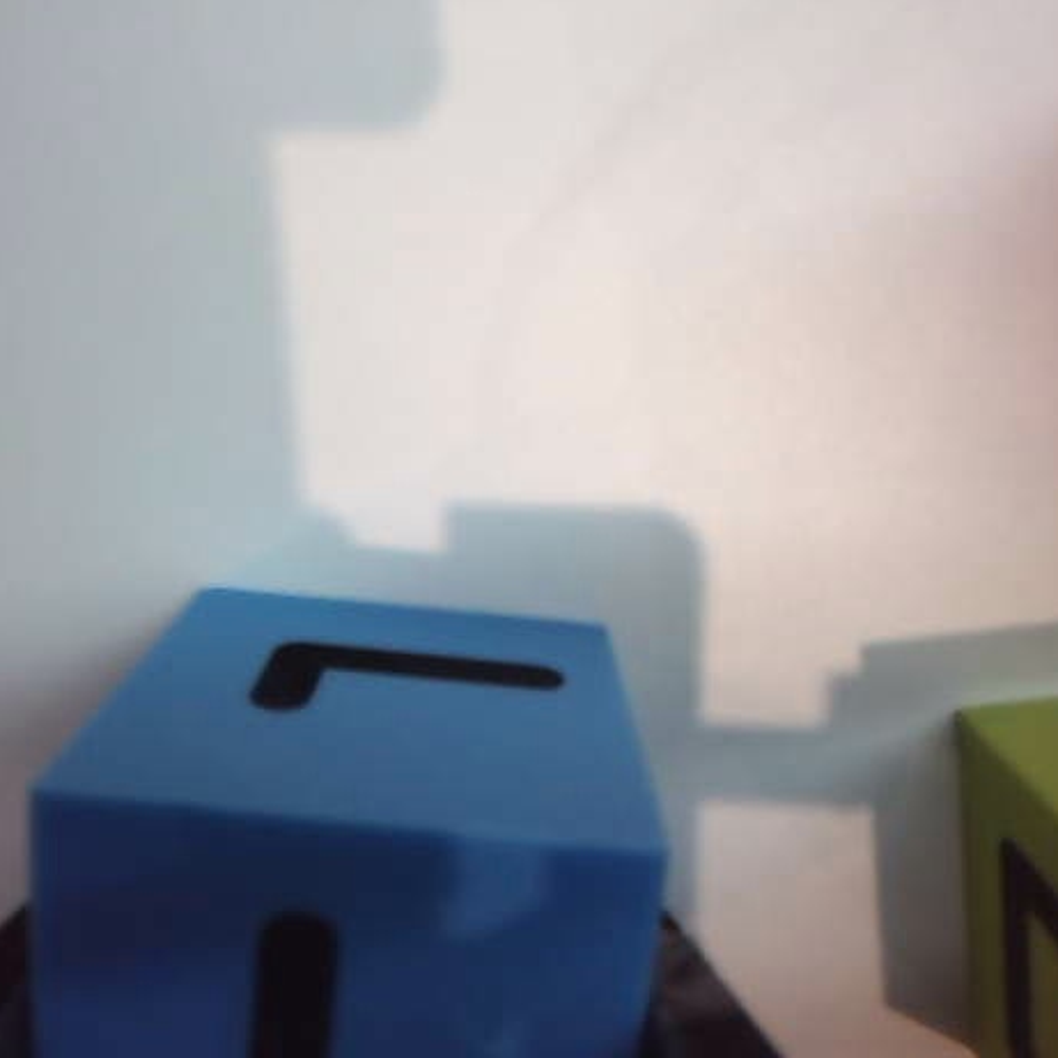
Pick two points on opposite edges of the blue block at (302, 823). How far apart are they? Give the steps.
True span ≈ 4.6 cm
Opposite edges: (33, 823), (659, 823)
Apparent span = 659 − 33 = 626 px
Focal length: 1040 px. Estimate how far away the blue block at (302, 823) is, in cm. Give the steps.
Depth = focal length × true span / apparent span = 1040 × 4.6 / 626 = 7.6 cm
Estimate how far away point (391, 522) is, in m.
0.13
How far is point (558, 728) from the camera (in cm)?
9.5
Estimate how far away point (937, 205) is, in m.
0.12
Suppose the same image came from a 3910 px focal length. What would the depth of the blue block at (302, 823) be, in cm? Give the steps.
Depth = focal length × true span / apparent span = 3910 × 4.6 / 626 = 28.7 cm
